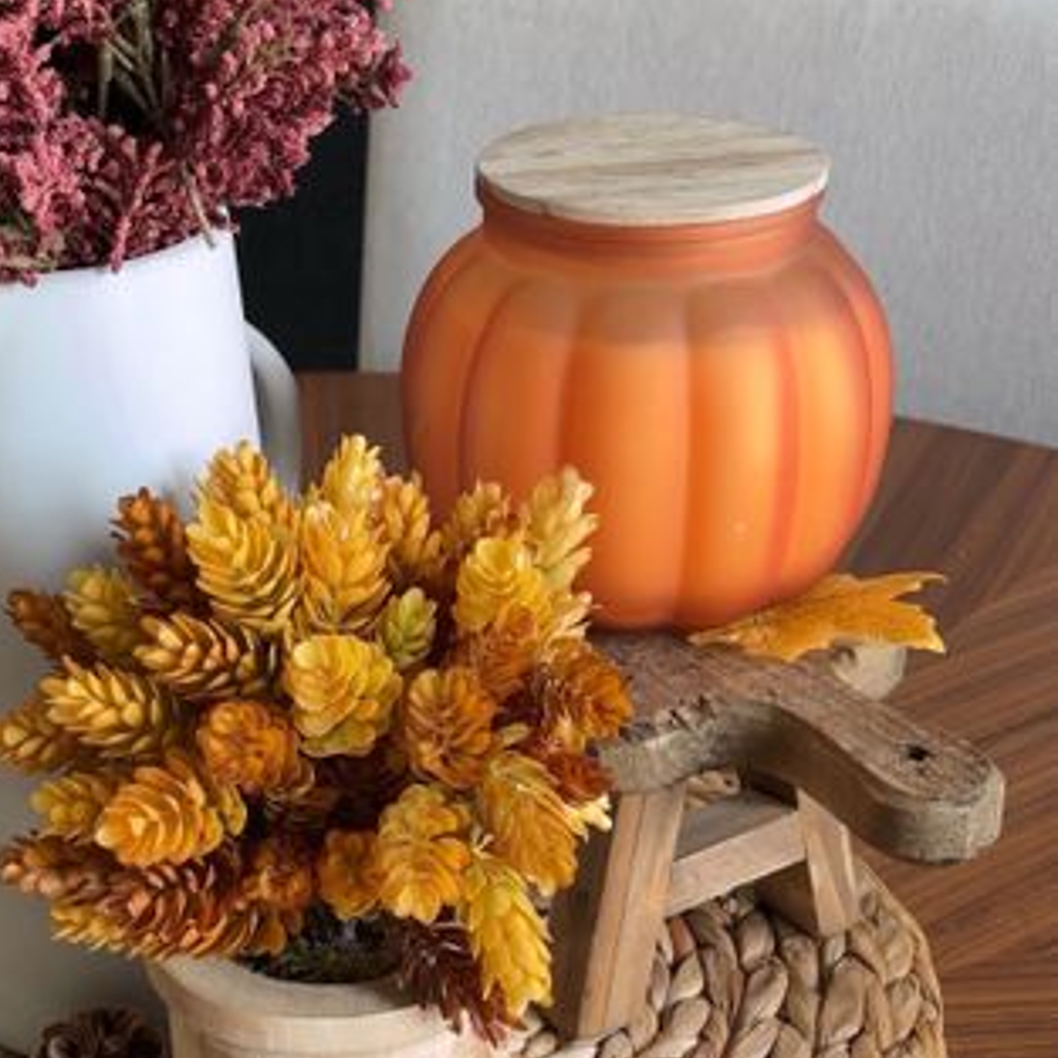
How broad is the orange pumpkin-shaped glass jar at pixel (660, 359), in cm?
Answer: Roughly 15.5 cm
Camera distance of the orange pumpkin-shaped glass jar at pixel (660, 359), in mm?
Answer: Roughly 1117 mm
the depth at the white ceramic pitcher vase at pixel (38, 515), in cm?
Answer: Roughly 109.2 cm
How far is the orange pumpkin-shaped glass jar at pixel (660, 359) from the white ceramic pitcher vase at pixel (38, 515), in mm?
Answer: Roughly 207 mm
